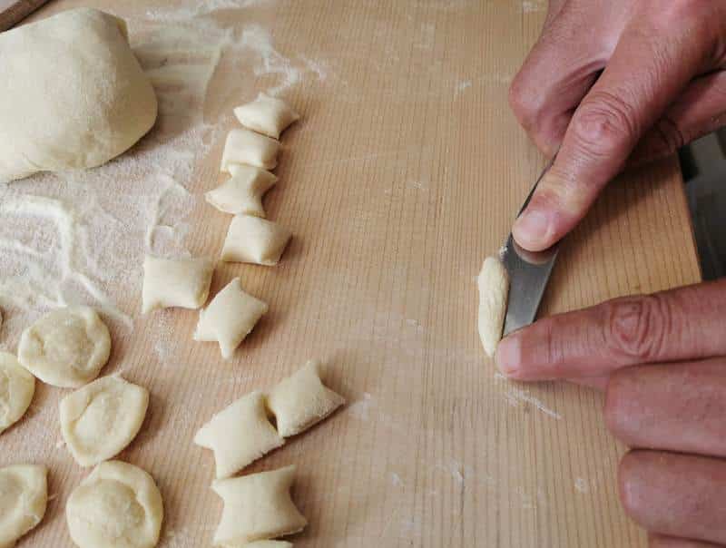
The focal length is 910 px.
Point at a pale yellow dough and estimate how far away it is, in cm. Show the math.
Pixel: (65, 347)
Edges: (18, 360), (110, 335)
Size in the image = sqrt((110 - 18)^2 + (360 - 335)^2) = 95 px
Actual size ≈ 2.9 cm
Depth = focal length * actual size / size in the image = 910 * 2.9 / 95 = 27.8 cm
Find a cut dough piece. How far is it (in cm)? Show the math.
Pixel: (492, 303)
Edges: (490, 357), (494, 257)
Size in the image = sqrt((494 - 490)^2 + (357 - 257)^2) = 100 px
Actual size ≈ 3.0 cm
Depth = focal length * actual size / size in the image = 910 * 3.0 / 100 = 27.3 cm
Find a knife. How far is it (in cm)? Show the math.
Pixel: (526, 274)
Edges: (517, 328), (555, 154)
Size in the image = sqrt((555 - 517)^2 + (328 - 154)^2) = 178 px
Actual size ≈ 5.4 cm
Depth = focal length * actual size / size in the image = 910 * 5.4 / 178 = 27.6 cm
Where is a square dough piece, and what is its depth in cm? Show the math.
Pixel: (239, 435)
Edges: (214, 459), (265, 410)
Size in the image = sqrt((265 - 214)^2 + (459 - 410)^2) = 71 px
Actual size ≈ 2.0 cm
Depth = focal length * actual size / size in the image = 910 * 2.0 / 71 = 25.6 cm
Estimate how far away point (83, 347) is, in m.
0.274
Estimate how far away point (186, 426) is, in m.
0.263
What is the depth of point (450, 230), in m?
0.295
